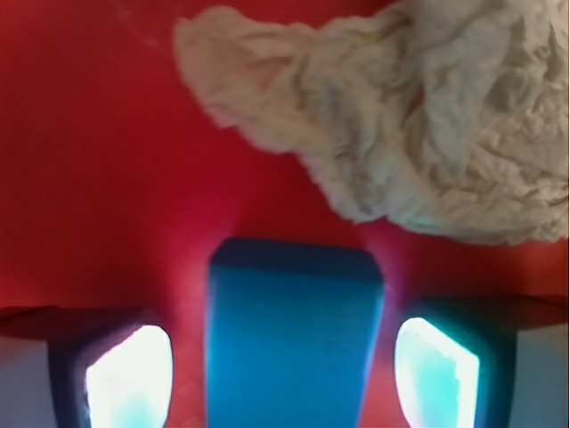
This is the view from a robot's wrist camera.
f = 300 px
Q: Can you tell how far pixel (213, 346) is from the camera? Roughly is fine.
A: 6cm
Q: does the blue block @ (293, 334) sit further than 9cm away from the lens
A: nope
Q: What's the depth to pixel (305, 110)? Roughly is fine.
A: 6cm
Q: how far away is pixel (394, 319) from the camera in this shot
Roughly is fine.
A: 7cm
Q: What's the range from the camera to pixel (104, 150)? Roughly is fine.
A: 7cm
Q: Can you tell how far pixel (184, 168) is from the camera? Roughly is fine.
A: 7cm
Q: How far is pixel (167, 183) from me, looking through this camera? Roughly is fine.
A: 7cm
